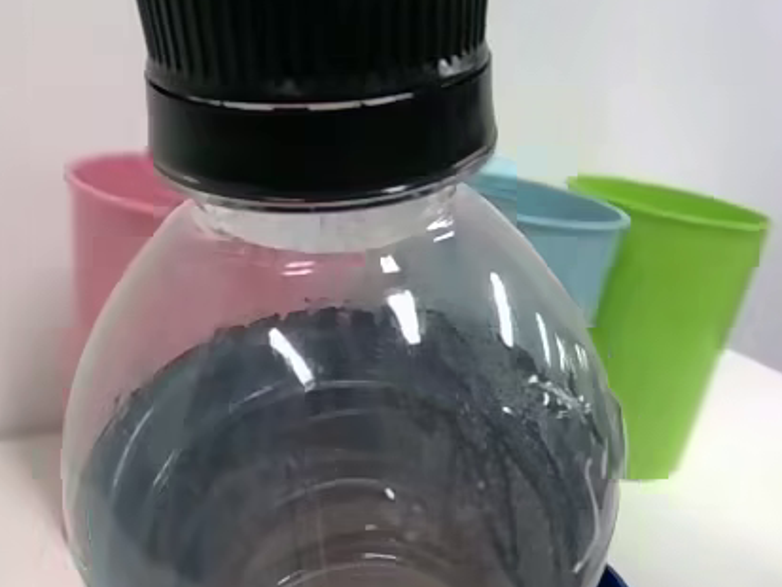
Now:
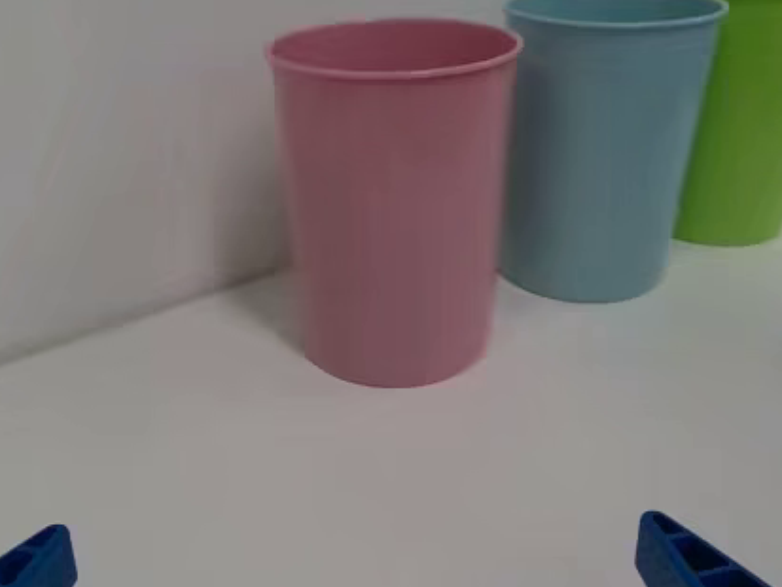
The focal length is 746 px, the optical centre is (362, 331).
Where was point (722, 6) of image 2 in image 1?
[622, 218]
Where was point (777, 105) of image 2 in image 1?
[676, 333]
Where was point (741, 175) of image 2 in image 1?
[633, 402]
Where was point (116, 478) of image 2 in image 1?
out of view
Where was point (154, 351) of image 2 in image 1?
out of view
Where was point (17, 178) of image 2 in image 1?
out of view
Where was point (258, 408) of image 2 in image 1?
out of view
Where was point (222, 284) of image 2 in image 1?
[7, 432]
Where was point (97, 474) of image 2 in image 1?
out of view
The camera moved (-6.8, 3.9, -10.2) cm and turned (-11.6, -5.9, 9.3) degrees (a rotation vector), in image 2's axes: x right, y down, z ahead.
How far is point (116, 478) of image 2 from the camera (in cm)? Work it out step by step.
Same point in image 1: out of view, so can't triangulate
Estimated depth ≈ 47.3 cm
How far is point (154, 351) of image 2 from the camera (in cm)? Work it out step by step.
Same point in image 1: out of view, so can't triangulate
Estimated depth ≈ 59.2 cm
